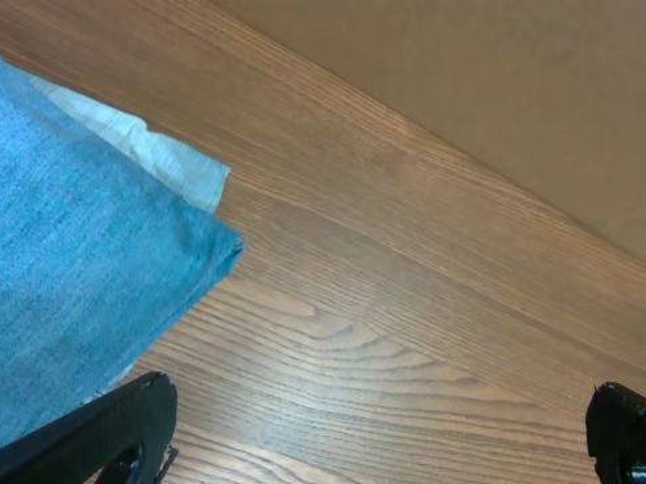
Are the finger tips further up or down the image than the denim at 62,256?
down

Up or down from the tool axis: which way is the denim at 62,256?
down

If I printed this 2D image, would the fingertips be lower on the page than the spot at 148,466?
no

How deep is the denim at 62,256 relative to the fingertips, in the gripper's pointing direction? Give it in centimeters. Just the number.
17

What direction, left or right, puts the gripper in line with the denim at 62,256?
left

